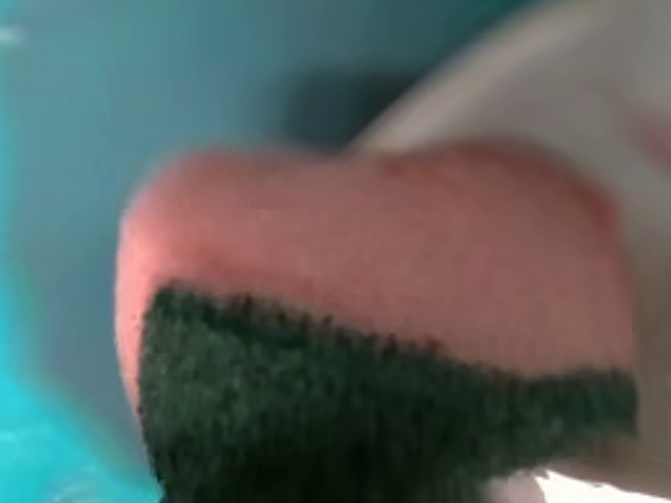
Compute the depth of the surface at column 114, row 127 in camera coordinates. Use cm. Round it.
The surface at column 114, row 127 sits about 11 cm away.
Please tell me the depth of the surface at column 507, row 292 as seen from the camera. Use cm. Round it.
8 cm from the camera.
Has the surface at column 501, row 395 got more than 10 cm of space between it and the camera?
No
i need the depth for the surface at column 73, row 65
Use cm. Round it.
11 cm or so.
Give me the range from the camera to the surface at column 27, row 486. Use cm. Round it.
Depth: 15 cm.
